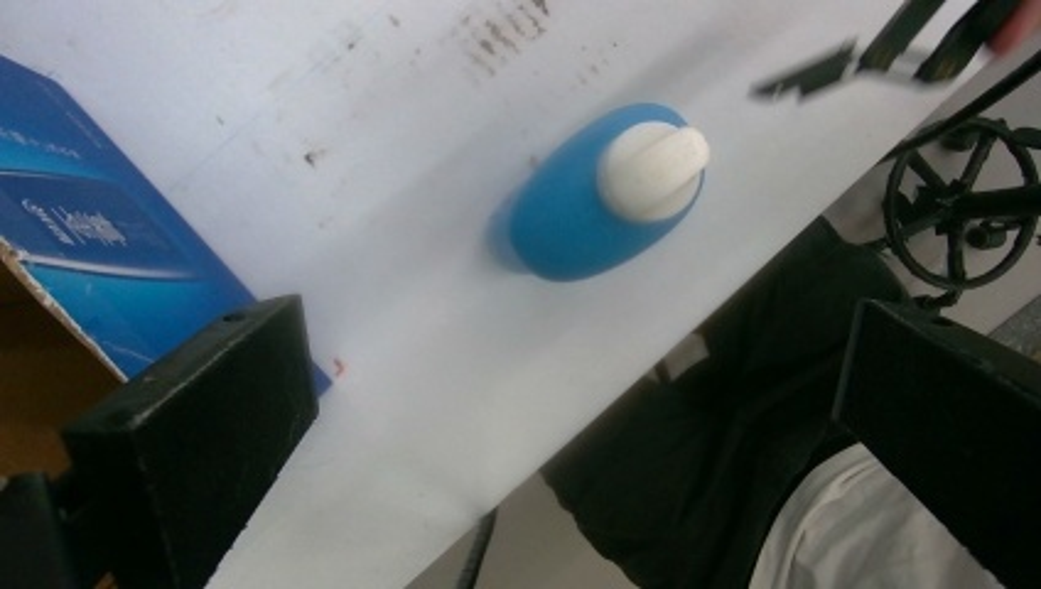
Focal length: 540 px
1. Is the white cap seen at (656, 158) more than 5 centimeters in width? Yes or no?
no
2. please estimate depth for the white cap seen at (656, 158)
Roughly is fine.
Roughly 17 centimeters from the viewpoint.
